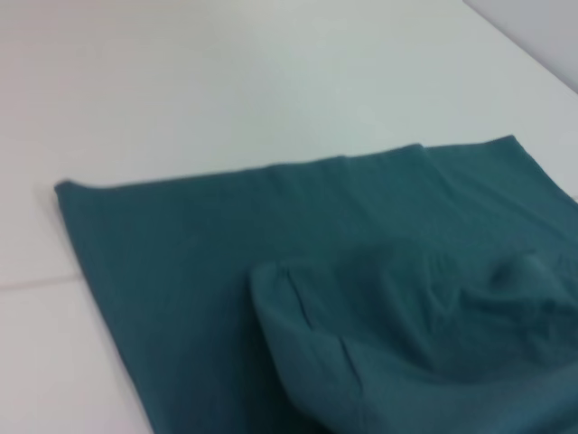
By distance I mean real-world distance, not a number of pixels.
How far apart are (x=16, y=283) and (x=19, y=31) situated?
0.941 feet

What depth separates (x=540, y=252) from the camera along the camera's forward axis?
0.50 metres

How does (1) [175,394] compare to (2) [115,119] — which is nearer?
(1) [175,394]

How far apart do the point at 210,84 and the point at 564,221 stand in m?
0.38

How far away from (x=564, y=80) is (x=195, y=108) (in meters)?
0.67

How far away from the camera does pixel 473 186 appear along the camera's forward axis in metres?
0.55

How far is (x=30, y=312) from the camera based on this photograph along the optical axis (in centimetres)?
31.4

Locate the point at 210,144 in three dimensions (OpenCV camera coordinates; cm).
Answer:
(-6.2, -6.6, 47.3)

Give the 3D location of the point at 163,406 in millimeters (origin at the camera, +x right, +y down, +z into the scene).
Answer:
(-65, 100, 298)

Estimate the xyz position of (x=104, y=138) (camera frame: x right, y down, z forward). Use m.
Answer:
(-0.140, -0.064, 0.435)

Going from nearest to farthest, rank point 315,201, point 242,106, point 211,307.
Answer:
1. point 211,307
2. point 315,201
3. point 242,106

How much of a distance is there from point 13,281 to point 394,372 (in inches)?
9.45

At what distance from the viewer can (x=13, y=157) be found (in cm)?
39.2

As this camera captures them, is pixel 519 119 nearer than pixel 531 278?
No

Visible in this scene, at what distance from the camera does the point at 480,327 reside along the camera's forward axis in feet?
1.35

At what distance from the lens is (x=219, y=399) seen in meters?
0.31

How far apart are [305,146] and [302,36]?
23.2cm

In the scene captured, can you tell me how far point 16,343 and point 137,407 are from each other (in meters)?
0.07

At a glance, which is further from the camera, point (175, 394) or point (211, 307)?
point (211, 307)

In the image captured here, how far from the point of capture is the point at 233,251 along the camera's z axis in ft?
1.29

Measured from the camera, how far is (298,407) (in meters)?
0.32

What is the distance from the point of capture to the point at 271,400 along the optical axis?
1.050 ft

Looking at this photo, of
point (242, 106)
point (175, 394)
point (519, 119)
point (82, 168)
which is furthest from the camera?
point (519, 119)
